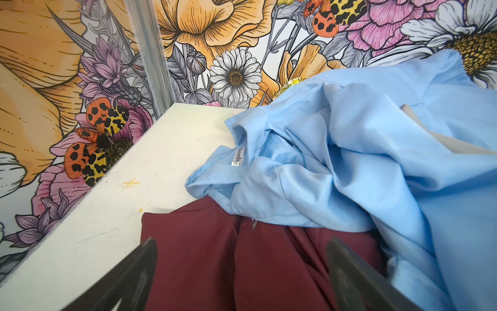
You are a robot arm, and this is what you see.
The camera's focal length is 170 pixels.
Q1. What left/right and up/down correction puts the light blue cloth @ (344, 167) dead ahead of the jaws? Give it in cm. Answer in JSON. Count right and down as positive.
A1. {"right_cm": 8.3, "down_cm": -1.3}

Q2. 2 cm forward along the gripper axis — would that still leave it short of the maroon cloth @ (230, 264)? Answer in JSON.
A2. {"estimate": true}

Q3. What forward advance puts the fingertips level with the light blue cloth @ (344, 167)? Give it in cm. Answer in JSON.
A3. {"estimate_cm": 5.7}

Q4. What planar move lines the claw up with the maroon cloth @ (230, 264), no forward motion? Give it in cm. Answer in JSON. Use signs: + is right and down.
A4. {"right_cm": -1.0, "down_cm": 7.6}

